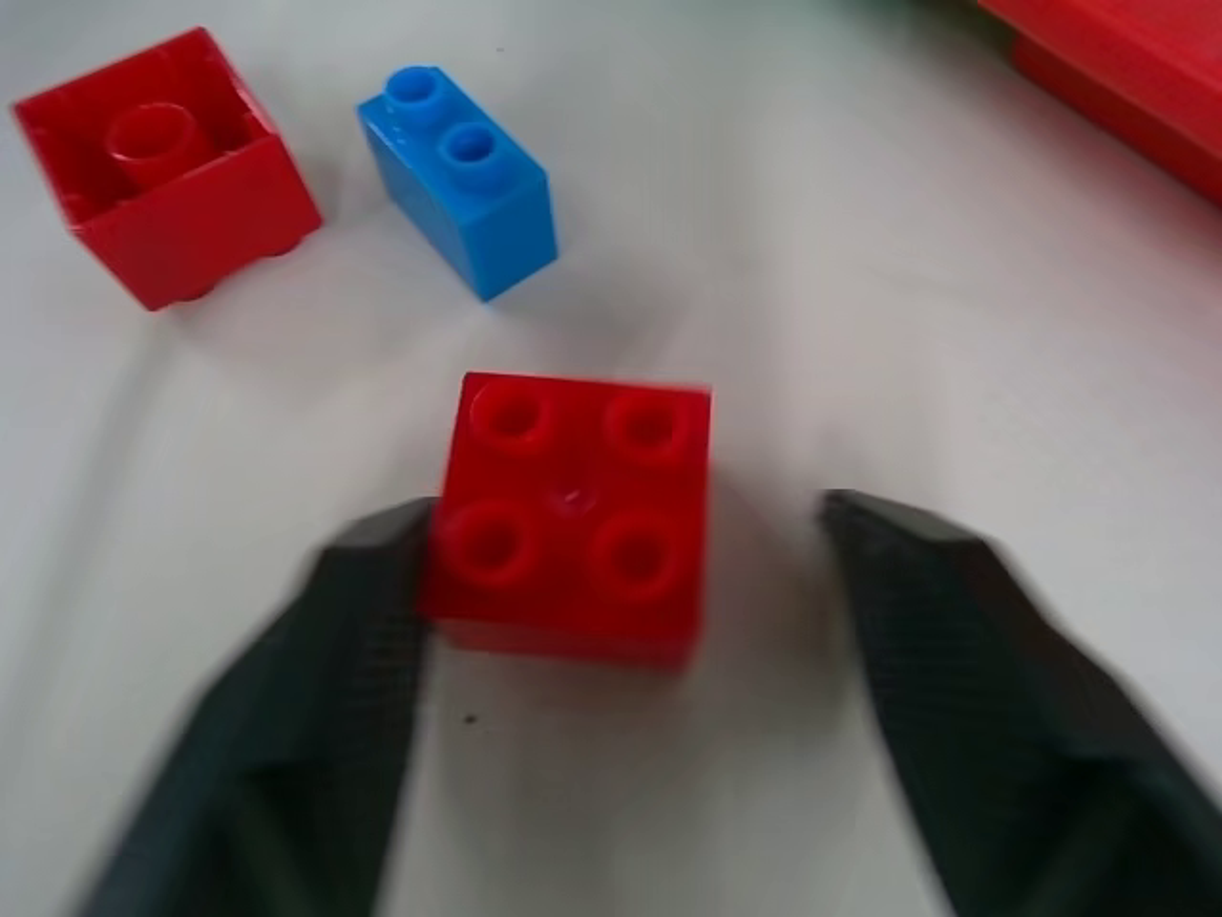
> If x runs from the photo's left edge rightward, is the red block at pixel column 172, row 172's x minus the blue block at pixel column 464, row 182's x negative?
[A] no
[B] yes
[B] yes
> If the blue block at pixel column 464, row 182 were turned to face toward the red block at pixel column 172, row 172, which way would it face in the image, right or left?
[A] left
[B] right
[A] left
